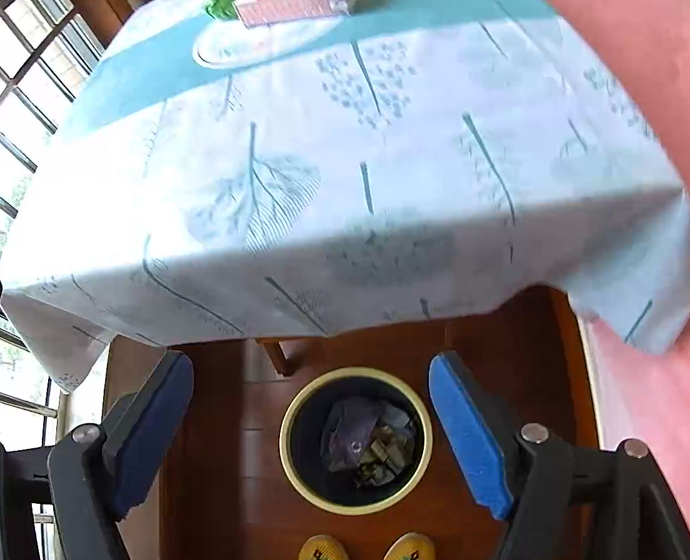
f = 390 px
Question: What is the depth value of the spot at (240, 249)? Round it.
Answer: Roughly 0.25 m.

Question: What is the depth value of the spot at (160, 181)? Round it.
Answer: Roughly 0.30 m.

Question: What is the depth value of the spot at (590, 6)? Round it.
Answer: Roughly 0.49 m.

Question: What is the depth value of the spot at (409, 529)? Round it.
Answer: Roughly 0.69 m.

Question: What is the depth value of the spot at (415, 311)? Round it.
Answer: Roughly 0.33 m.

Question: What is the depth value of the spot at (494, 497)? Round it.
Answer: Roughly 0.07 m.

